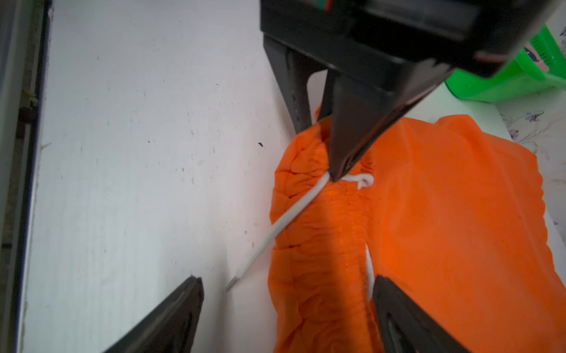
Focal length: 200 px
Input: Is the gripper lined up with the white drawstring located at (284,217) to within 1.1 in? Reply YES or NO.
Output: YES.
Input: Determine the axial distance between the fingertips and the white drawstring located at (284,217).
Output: 34 mm.
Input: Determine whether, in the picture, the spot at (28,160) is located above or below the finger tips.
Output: Above.
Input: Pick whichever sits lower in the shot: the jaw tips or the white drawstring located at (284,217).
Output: The jaw tips.
